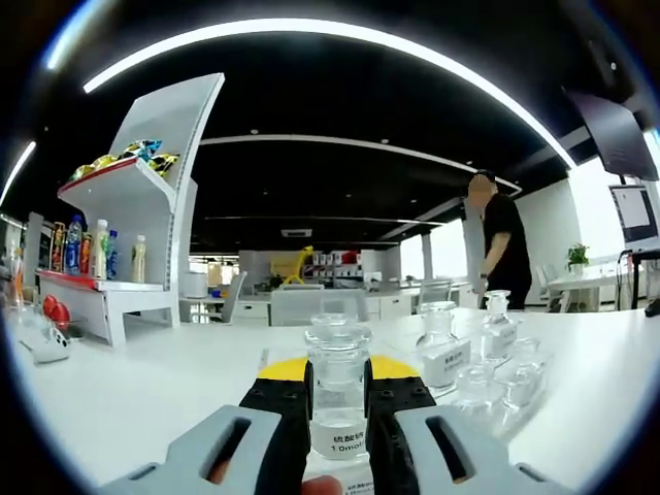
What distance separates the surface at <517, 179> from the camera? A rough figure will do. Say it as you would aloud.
Three hundred eighteen centimetres.
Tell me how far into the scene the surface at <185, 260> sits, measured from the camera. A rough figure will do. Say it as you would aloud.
Two hundred sixty-seven centimetres.
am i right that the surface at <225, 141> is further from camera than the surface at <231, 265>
No.
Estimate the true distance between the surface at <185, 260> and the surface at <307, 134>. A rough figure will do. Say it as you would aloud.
Two hundred fifty centimetres.
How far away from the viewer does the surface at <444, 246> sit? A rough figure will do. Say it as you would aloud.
Five hundred five centimetres.
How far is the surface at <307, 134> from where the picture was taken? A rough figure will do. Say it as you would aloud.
Two hundred fifty-one centimetres.
